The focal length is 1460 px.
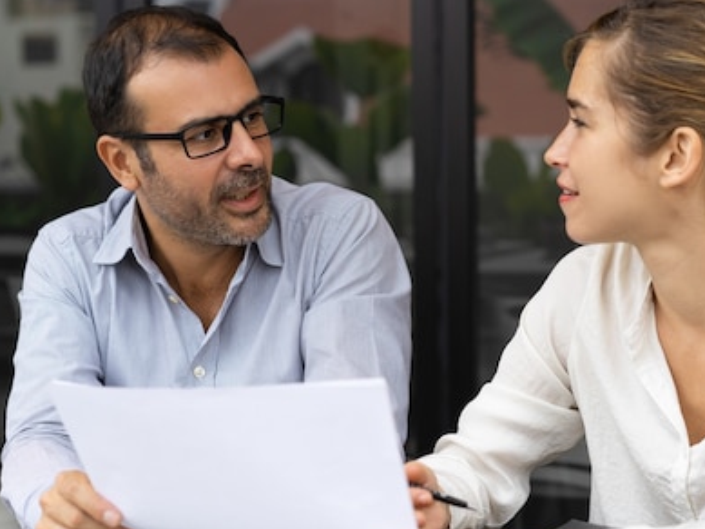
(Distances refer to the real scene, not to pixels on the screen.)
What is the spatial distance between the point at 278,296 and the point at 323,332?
0.12m

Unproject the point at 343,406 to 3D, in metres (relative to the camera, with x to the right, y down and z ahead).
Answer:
(-0.01, 0.14, 1.40)

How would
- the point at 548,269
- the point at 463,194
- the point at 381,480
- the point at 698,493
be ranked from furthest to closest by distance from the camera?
the point at 548,269, the point at 463,194, the point at 698,493, the point at 381,480

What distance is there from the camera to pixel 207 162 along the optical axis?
241 cm

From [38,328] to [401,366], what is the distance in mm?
591

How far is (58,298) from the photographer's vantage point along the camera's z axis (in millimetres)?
2422

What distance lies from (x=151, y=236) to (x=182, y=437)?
1.09 m

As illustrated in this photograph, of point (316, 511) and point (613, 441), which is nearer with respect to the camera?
point (316, 511)

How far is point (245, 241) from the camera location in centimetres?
242

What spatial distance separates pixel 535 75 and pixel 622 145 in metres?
2.99

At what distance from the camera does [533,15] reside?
16.0ft

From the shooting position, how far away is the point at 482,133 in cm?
424

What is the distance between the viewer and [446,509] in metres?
1.86

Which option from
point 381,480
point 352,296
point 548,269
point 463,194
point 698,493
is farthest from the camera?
point 548,269

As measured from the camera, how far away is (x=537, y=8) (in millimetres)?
4865

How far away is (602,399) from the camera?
2066mm

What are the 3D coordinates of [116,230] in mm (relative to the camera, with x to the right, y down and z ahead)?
(-401, -57, 2503)

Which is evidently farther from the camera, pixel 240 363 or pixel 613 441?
pixel 240 363

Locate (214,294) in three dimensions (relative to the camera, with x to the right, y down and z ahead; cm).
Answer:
(-24, 5, 255)

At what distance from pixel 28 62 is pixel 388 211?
4.46 feet

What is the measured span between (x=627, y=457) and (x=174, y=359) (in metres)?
0.81

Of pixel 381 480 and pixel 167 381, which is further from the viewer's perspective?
pixel 167 381

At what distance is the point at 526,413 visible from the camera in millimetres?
2092
